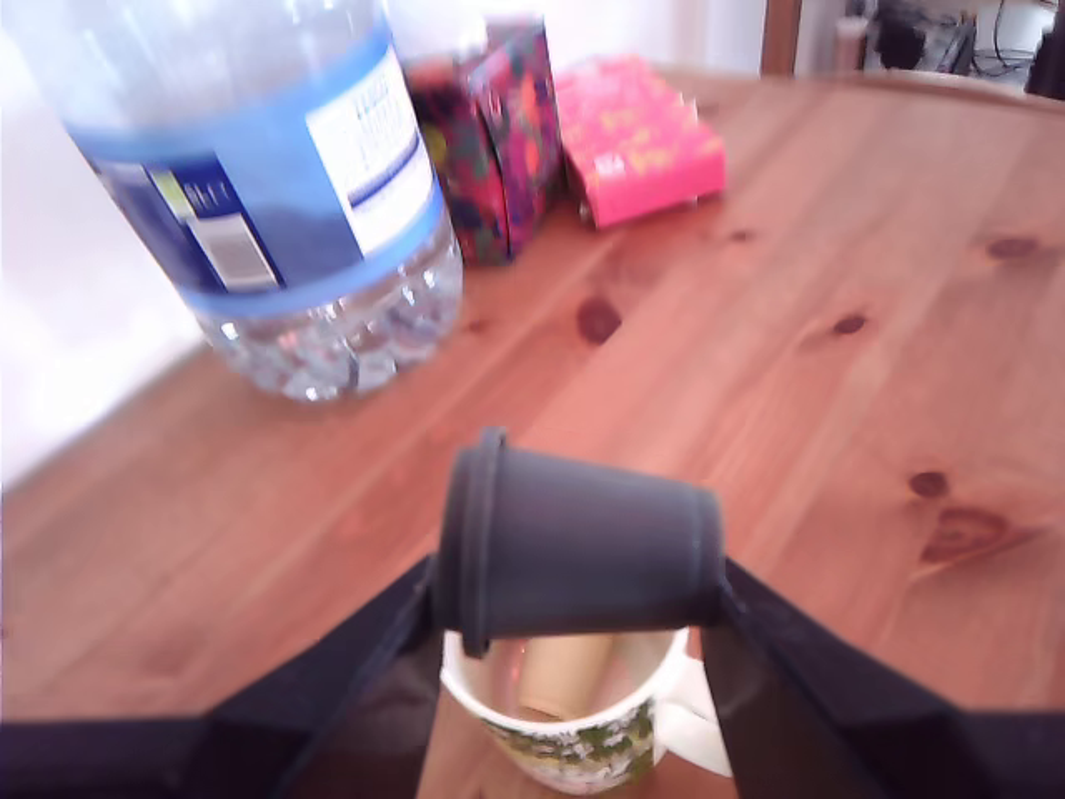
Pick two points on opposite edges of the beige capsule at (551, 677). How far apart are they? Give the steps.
Actual span ~ 3.1 cm
Edge pixels: (520, 677), (604, 677)
Apparent span = 604 - 520 = 84 px
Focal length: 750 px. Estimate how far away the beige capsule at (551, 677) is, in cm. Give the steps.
Distance = focal length * actual span / apparent span = 750 * 3.1 / 84 = 27.7 cm
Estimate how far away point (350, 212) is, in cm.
34.2
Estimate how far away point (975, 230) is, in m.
0.432
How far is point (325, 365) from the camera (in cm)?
40.0
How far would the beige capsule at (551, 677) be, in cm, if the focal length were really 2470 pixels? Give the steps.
Distance = focal length * actual span / apparent span = 2470 * 3.1 / 84 = 91.2 cm
